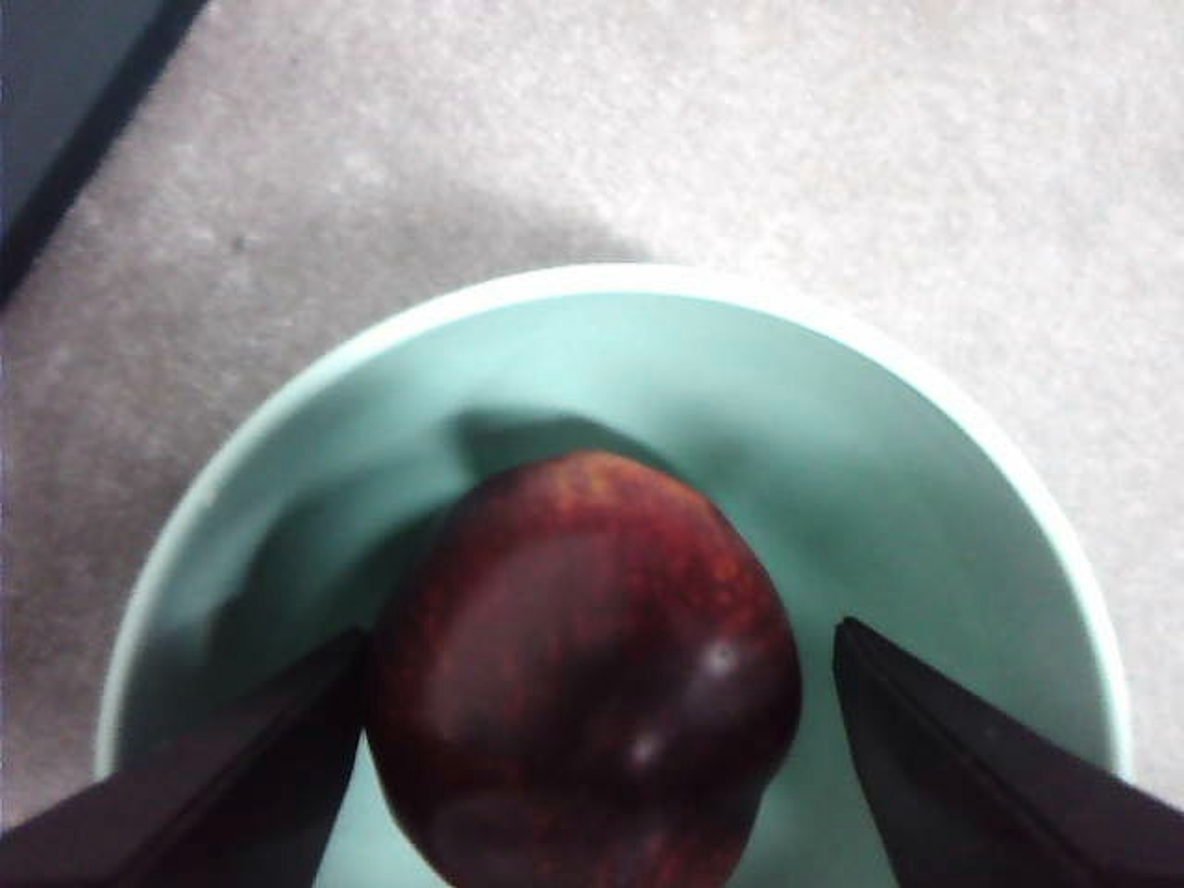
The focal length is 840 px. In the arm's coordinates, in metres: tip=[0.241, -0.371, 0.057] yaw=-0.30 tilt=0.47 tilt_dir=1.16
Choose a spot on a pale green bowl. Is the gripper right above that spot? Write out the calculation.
Pale green bowl: at (611, 282)
Spot straight below the gripper: (612, 647)
Gap right in the picture ≈ -0.002 m
Gap up in the picture ≈ 0.047 m
Picture right, in the arm's axes = (cos(yaw), sin(yaw)) = (cos(-0.30), sin(-0.30)) = (0.955, -0.296)
Picture up, in the arm's axes = (-sin(yaw), cos(yaw)) = (0.296, 0.955)
Move = gap right × picture right + gap up × picture up = -0.002 × (0.955, -0.296) + 0.047 × (0.296, 0.955) = (0.012, 0.045) m
Target = tip + move = (0.241, -0.371) + (0.012, 0.045) = (0.253, -0.326) m
Distance to move = √(0.012² + 0.045²) = 0.047 m
Lined up (within 0.02 m)? 0.047 ≥ 0.02, so no
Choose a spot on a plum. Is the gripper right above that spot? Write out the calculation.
Plum: at (583, 674)
Spot straight below the gripper: (612, 647)
Gap right in the picture ≈ -0.005 m
Gap up in the picture ≈ 0.000 m
Picture right, in the arm's axes = (cos(yaw), sin(yaw)) = (cos(-0.30), sin(-0.30)) = (0.955, -0.296)
Picture up, in the arm's axes = (-sin(yaw), cos(yaw)) = (0.296, 0.955)
Move = gap right × picture right + gap up × picture up = -0.005 × (0.955, -0.296) + 0.000 × (0.296, 0.955) = (-0.005, 0.001) m
Target = tip + move = (0.241, -0.371) + (-0.005, 0.001) = (0.236, -0.370) m
Distance to move = √((-0.005)² + 0.001²) = 0.005 m
Lined up (within 0.02 m)? 0.005 < 0.02, so yes
